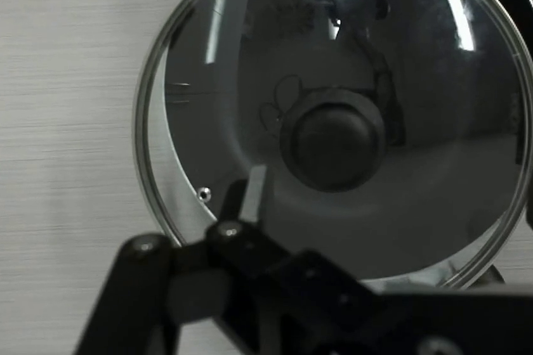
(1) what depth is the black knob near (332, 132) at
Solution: About 23.9 cm.
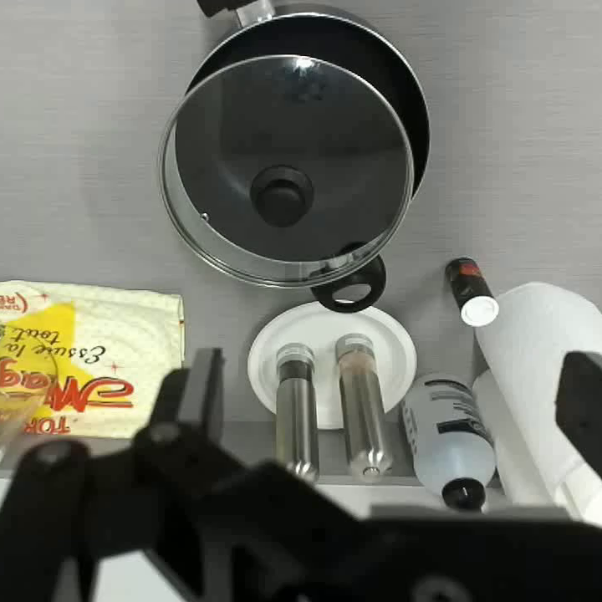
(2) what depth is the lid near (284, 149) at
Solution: About 56.6 cm.
